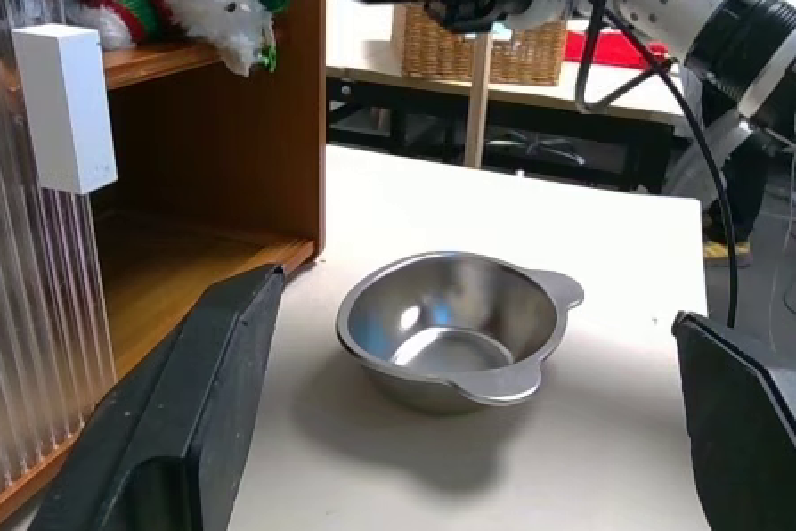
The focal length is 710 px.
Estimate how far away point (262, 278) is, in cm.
9.8
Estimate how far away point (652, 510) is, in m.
0.321
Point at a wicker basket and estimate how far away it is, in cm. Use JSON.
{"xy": [430, 59], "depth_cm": 120.8}
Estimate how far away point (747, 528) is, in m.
0.084
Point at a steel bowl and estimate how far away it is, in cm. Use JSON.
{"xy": [453, 332], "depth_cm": 43.6}
